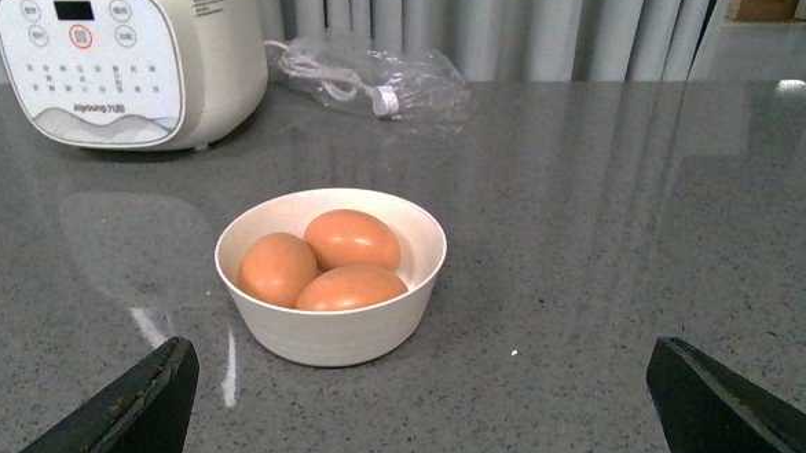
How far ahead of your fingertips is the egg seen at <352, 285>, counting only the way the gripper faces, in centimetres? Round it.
about 13 centimetres
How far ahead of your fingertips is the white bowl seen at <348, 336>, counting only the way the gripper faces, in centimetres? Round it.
about 11 centimetres
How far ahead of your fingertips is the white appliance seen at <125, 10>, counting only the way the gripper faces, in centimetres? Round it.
about 36 centimetres
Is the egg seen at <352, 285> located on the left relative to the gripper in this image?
yes
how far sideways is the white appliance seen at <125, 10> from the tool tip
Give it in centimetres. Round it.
19 centimetres to the left
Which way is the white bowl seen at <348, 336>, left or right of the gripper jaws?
left
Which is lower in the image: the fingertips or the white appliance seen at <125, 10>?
the fingertips
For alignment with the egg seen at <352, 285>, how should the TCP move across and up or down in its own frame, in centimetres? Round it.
2 centimetres to the left, 8 centimetres down
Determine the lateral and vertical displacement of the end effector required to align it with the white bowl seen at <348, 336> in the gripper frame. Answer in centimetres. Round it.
2 centimetres to the left, 10 centimetres down
